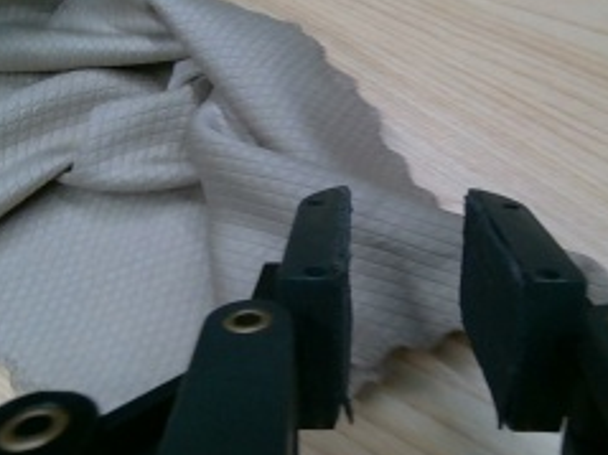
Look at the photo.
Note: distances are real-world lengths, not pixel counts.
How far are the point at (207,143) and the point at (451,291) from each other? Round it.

Roughly 7 centimetres.

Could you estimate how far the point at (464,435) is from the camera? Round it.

The depth is 12 centimetres.

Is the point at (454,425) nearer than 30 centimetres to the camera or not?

yes

